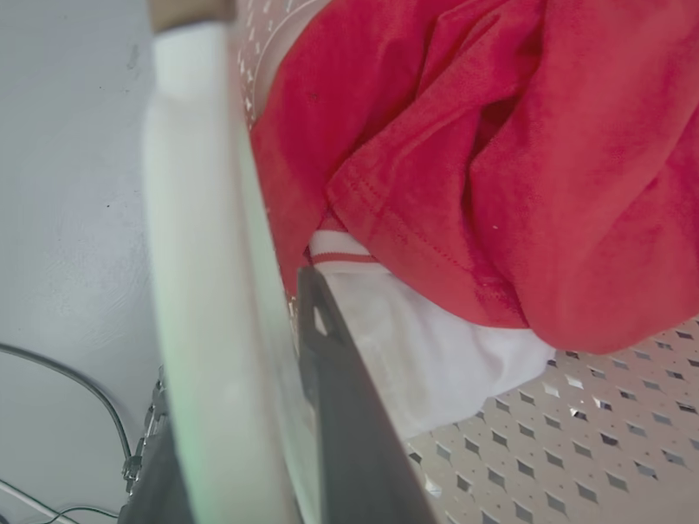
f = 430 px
Query: Estimate how far from the lens the spot at x=4, y=113 is. Use inches.
Result: 11.7 inches
Query: How far is the spot at x=63, y=312 from where the picture was taken, in inches?
Result: 13.8 inches
Query: Quick one: the spot at x=39, y=357 nearer the lens than the spot at x=125, y=50? Return a boolean.
Result: false
